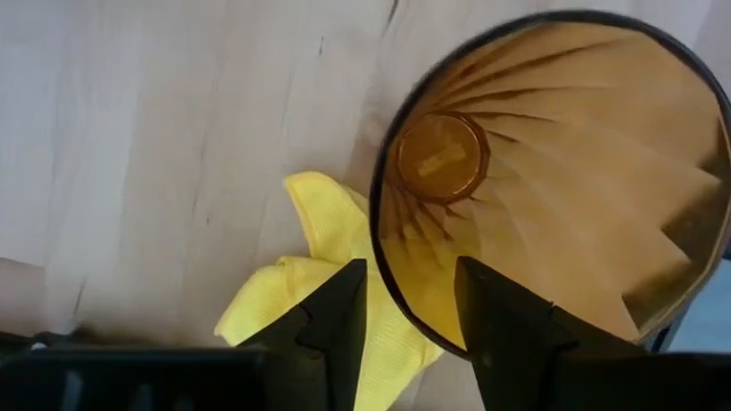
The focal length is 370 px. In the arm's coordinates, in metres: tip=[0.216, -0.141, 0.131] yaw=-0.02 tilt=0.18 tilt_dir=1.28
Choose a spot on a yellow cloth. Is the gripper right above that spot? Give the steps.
Yellow cloth: pixel (400, 352)
Where the gripper would land: (375, 201)
Offset right in the image ≈ 0.007 m
Offset up in the image ≈ -0.064 m
Image right, in the arm's axes = (cos(yaw), sin(yaw)) = (cos(-0.02), sin(-0.02)) = (1.000, -0.020)
Image up, in the arm's axes = (-sin(yaw), cos(yaw)) = (0.020, 1.000)
Move = offset right × image right + offset up × image up = 0.007 × (1.000, -0.020) + (-0.064) × (0.020, 1.000) = (0.006, -0.064) m
Goal = tip + move = (0.216, -0.141) + (0.006, -0.064) = (0.222, -0.205) m
Length of the move = √(0.006² + (-0.064)²) = 0.064 m
Lined up (within 0.02 m)? 0.064 ≥ 0.02, so no
